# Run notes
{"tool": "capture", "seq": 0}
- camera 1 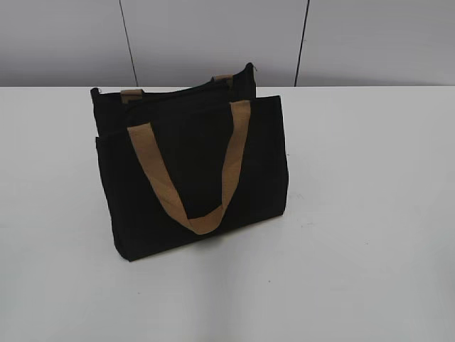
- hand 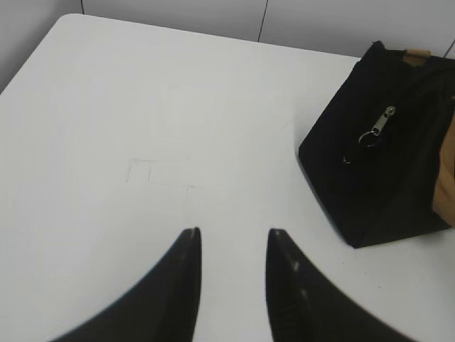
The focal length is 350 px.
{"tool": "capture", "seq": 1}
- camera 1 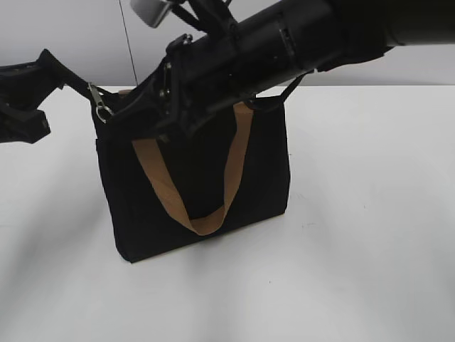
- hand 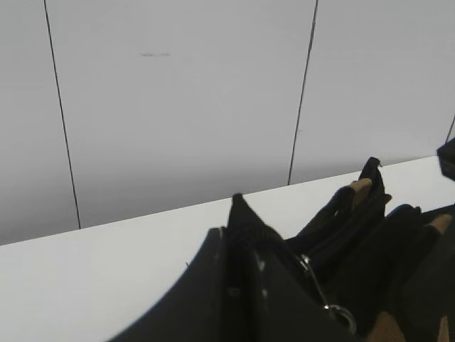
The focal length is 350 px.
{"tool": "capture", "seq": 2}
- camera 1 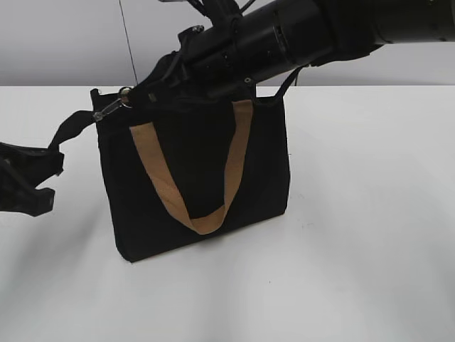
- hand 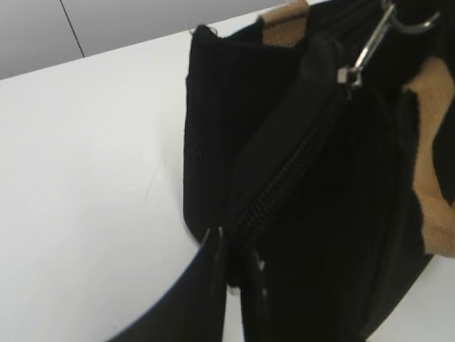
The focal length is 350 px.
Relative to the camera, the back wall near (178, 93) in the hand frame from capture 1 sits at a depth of 55.1 centimeters.
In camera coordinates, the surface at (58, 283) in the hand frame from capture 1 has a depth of 42.9 centimeters.
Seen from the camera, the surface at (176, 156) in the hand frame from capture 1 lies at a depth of 59.8 centimeters.
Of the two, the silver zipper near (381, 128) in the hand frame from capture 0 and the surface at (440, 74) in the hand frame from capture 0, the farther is the silver zipper near (381, 128) in the hand frame from capture 0.
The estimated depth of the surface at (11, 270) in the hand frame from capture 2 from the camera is 29.8 centimeters.
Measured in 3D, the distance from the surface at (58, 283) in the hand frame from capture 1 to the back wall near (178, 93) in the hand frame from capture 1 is 31.0 centimeters.
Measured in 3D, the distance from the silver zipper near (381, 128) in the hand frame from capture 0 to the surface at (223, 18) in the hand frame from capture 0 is 50.2 centimeters.
